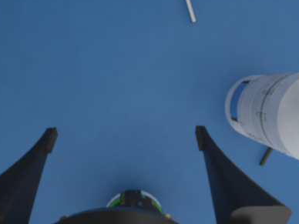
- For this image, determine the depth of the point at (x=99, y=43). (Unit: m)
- 0.295 m
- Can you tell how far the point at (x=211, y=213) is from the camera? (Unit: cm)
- 32.2 cm
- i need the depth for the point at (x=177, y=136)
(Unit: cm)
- 31.0 cm
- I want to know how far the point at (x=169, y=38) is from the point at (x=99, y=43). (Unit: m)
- 0.075 m
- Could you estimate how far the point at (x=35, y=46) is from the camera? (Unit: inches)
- 11.5 in
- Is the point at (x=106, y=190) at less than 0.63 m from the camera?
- yes
